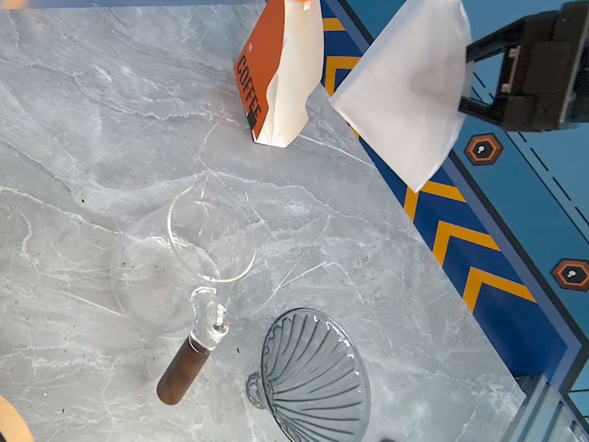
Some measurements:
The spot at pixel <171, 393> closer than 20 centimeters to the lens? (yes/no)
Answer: No.
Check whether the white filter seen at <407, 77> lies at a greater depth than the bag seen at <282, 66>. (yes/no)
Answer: No.
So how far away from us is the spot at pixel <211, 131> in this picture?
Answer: 49.4 centimeters.
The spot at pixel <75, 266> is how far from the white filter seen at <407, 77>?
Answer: 31.7 centimeters.
